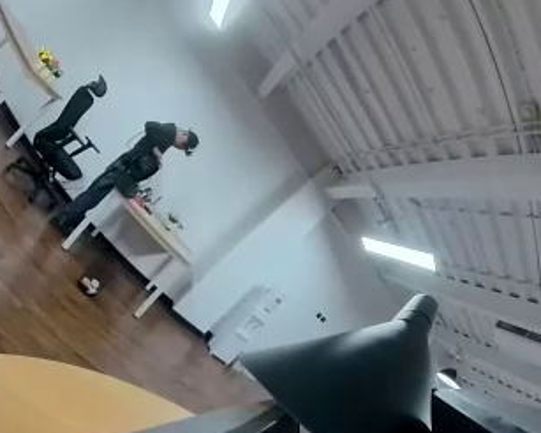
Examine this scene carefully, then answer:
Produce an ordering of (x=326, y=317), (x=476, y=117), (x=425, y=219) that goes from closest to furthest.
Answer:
(x=476, y=117), (x=425, y=219), (x=326, y=317)

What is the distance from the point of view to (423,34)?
1.55 metres

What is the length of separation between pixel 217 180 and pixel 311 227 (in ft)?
4.45

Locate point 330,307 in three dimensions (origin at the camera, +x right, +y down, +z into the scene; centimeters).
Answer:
(90.8, 146.0, 405.5)

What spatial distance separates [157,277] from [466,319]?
15.201 ft

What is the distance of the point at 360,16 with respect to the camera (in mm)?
1916

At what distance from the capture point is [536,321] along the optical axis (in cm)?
169.3

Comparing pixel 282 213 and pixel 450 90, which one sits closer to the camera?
pixel 450 90

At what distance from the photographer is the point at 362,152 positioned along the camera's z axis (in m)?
3.11

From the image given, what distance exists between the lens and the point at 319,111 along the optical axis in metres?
3.27

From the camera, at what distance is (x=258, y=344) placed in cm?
370.7

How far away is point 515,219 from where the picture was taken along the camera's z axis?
1.66 m

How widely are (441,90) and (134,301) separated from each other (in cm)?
341.1

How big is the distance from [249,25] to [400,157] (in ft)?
8.32

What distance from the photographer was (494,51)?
3.863ft

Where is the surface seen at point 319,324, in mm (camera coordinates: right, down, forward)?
(720, 1737, 4015)

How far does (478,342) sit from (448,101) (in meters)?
4.17

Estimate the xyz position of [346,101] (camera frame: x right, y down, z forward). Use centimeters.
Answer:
(75.0, -127.8, 276.1)

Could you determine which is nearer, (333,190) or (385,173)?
(385,173)

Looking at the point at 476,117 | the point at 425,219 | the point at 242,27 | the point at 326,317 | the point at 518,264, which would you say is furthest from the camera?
the point at 326,317

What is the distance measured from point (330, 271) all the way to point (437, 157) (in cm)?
245.7

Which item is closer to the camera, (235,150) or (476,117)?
(476,117)

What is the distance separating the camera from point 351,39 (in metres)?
2.16
